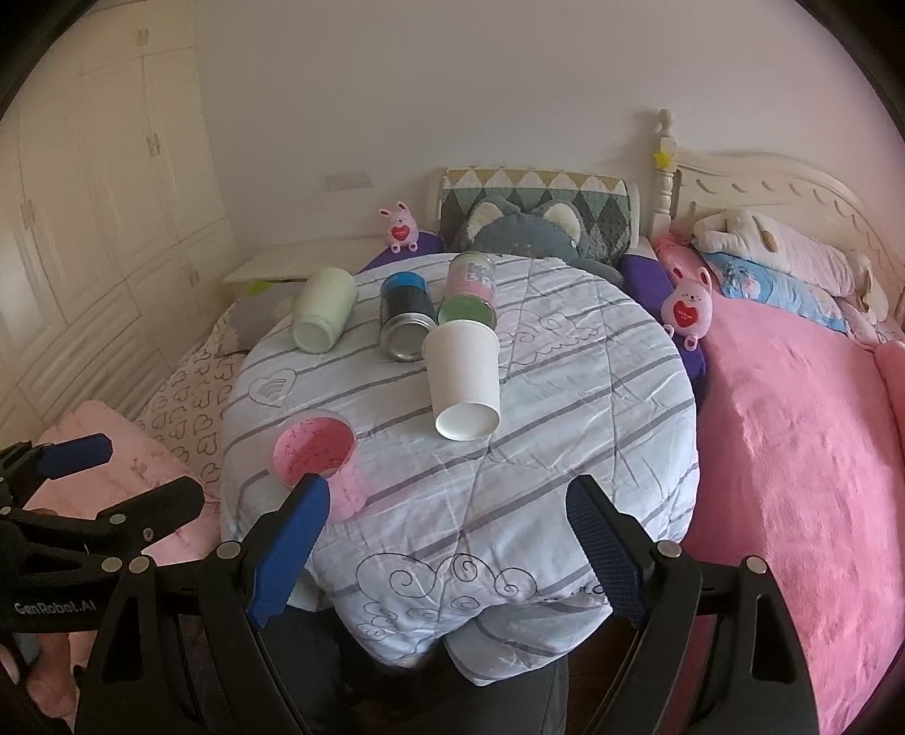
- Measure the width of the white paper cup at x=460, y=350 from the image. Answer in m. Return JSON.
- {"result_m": 0.058}
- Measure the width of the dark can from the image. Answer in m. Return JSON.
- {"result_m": 0.058}
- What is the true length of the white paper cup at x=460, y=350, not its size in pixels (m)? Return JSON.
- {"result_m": 0.104}
